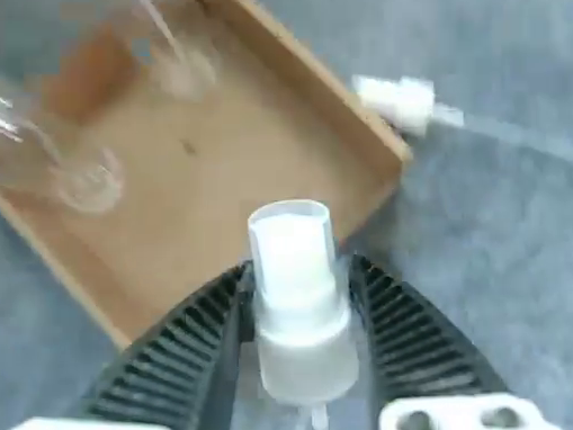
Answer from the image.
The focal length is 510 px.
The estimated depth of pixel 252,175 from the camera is 26.3 cm.
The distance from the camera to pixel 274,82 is 26.7 cm.
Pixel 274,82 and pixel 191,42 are 5.0 cm apart.
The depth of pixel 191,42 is 27.2 cm.
